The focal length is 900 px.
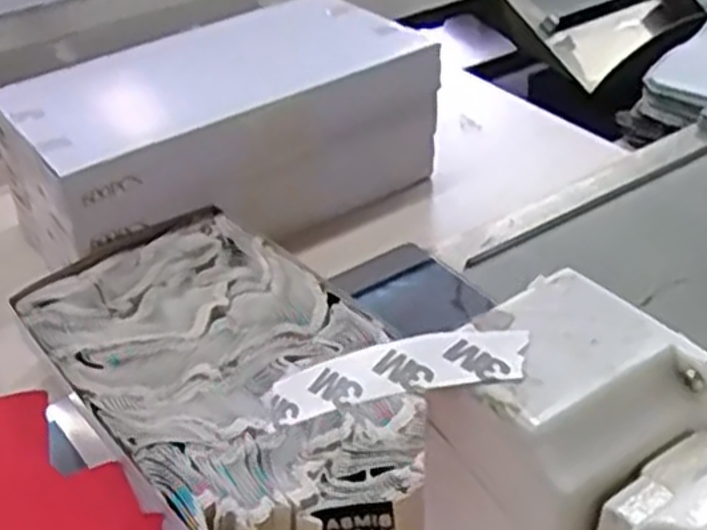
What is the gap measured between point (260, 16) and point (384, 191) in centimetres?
17.4

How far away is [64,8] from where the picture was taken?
109.4 centimetres

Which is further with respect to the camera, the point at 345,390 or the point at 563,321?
the point at 345,390

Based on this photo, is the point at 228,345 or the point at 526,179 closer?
the point at 228,345

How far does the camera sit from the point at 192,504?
0.430m

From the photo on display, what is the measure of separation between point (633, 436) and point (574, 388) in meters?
0.015

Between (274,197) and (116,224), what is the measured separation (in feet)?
0.410

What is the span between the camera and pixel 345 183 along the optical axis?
0.698 metres

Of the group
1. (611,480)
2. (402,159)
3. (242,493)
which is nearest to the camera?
(611,480)

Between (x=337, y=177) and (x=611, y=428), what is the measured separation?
51.6 centimetres

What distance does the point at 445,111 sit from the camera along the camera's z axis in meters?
0.835

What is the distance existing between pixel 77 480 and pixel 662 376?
369 mm

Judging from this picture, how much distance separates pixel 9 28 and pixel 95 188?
0.648 meters

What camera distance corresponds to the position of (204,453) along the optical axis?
1.492 ft

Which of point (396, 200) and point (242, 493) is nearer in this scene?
point (242, 493)

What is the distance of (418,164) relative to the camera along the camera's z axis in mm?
734

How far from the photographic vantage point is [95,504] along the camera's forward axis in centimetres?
46.3

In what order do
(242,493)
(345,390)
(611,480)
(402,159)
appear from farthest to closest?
(402,159)
(345,390)
(242,493)
(611,480)

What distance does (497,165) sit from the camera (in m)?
0.811

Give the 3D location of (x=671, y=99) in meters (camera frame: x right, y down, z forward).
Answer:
(0.324, -0.171, 0.953)

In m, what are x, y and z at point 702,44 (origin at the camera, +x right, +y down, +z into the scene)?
(0.384, -0.244, 1.028)

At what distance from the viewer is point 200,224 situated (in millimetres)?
617

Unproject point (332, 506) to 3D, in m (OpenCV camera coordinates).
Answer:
(-0.011, 0.114, 0.430)
